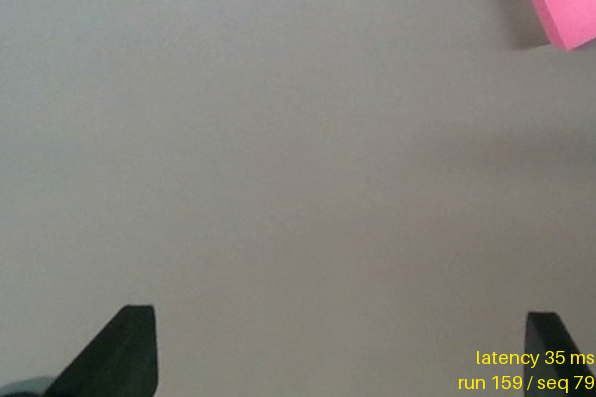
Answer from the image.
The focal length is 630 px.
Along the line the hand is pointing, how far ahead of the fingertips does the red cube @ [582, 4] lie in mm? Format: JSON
{"value_mm": 382}

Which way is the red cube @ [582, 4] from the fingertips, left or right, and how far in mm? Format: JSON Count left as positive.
{"left_mm": -181}

